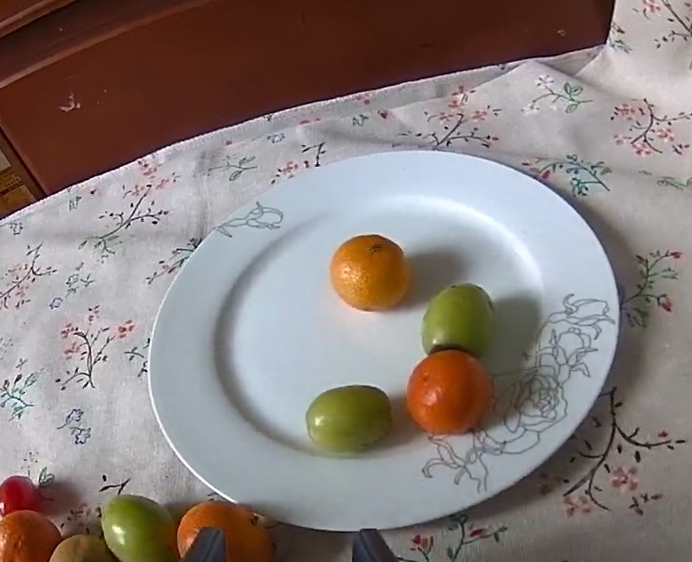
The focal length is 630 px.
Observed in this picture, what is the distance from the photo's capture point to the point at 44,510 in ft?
0.798

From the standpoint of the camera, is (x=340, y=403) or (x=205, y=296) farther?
(x=205, y=296)

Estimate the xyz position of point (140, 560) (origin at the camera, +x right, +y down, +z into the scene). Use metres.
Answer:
(-0.073, 0.099, 0.199)

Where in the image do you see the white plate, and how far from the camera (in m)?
(208, 370), 0.264 m

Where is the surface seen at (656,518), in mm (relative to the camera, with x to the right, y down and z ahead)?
(106, 74, 179)

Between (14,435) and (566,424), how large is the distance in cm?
26.0

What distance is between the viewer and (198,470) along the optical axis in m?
0.224

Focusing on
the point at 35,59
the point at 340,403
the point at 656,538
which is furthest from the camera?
the point at 35,59

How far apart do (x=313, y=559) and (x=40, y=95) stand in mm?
338

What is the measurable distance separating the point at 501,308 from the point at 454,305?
1.41 inches

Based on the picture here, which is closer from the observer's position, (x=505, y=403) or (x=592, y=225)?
(x=505, y=403)

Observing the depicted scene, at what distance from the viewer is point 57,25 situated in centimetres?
33.4

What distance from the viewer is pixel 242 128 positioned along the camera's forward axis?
1.304ft

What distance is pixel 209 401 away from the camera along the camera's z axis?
0.250m

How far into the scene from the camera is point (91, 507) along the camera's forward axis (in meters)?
0.238

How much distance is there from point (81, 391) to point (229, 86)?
21.0 cm

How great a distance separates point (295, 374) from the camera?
0.258 m

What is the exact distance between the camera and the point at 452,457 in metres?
0.209
